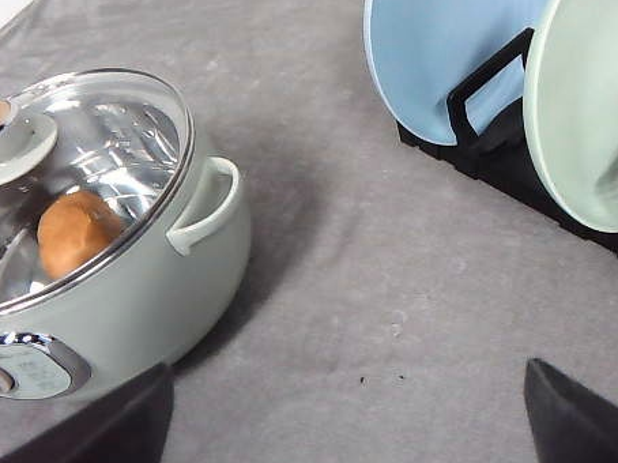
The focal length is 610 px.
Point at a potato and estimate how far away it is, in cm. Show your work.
Pixel: (76, 232)
Edge pixels: (37, 254), (106, 204)
Size in pixels = sqrt((106 - 37)^2 + (254 - 204)^2) = 85 px
Physical size: about 6.3 cm
Depth = focal length * physical size / size in pixels = 610 * 6.3 / 85 = 45.2 cm
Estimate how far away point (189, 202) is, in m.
0.419
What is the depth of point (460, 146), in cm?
52.5
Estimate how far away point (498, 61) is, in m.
0.512
